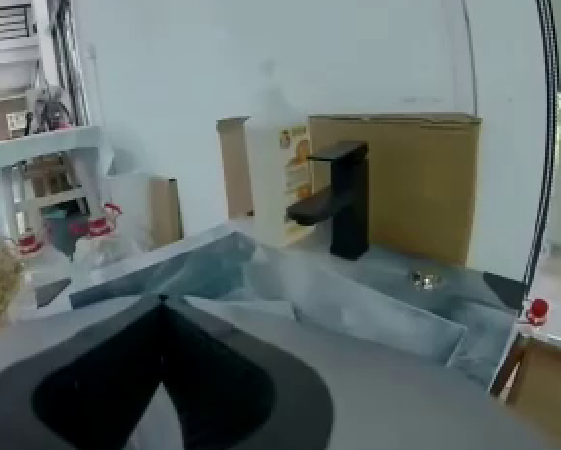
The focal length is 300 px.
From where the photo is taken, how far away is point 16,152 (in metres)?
0.890

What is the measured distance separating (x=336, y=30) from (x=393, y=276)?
406 millimetres

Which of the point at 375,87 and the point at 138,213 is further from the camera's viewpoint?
the point at 138,213

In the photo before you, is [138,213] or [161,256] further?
[138,213]

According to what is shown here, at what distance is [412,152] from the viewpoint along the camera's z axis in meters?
0.452

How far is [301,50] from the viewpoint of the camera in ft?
1.763

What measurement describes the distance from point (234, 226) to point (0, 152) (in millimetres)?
1088

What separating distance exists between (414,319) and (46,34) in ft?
18.651

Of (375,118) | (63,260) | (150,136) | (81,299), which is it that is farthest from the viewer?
(150,136)

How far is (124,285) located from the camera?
0.448 m

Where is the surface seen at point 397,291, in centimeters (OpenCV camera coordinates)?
(15.3, 8.8, 41.2)

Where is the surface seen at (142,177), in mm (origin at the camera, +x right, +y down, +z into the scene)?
(-594, -195, 1191)

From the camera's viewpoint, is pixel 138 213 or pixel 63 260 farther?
pixel 138 213

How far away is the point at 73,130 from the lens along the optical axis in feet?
3.419

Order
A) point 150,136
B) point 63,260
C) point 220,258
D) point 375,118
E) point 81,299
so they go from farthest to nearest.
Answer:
point 150,136 → point 63,260 → point 220,258 → point 375,118 → point 81,299

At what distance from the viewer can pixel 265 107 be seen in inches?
18.24

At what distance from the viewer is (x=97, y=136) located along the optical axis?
1116 millimetres

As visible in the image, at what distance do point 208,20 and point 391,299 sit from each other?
749mm

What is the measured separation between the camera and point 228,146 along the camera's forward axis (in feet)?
2.535

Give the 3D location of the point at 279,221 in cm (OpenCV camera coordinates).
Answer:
(-0.1, -0.6, 50.5)

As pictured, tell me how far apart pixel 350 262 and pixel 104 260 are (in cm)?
76.0

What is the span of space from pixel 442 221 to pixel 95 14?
6.247ft

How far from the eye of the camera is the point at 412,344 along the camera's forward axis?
15.59 inches
